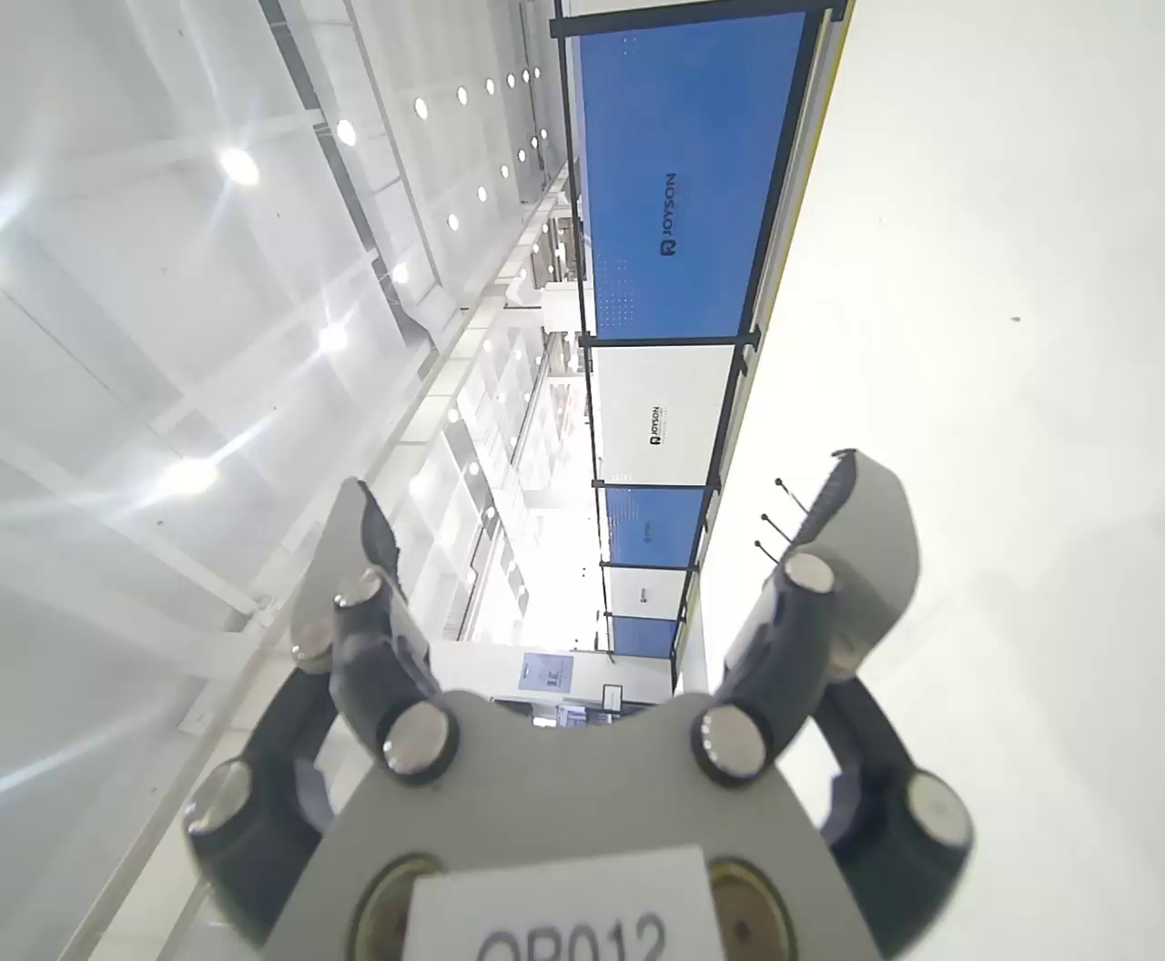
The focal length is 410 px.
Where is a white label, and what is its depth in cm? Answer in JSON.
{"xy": [644, 905], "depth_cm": 4.4}
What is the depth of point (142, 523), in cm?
233.5
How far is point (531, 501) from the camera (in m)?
5.883
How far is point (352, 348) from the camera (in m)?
3.560
